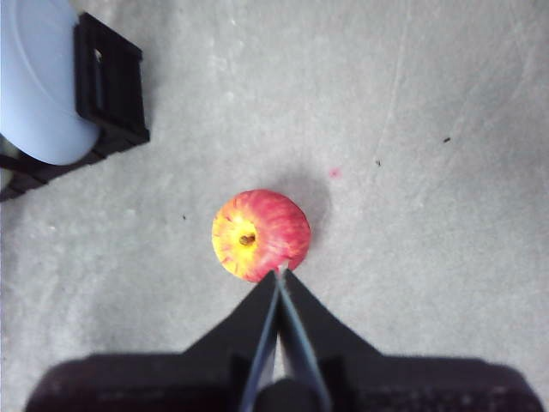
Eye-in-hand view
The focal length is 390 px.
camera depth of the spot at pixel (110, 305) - 16.2 inches
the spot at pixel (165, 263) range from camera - 15.4 inches
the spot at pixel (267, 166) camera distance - 14.2 inches
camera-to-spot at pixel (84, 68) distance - 14.7 inches
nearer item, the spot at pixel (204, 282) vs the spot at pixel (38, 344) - the spot at pixel (204, 282)
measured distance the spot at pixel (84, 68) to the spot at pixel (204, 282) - 9.3 inches
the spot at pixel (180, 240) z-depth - 15.3 inches
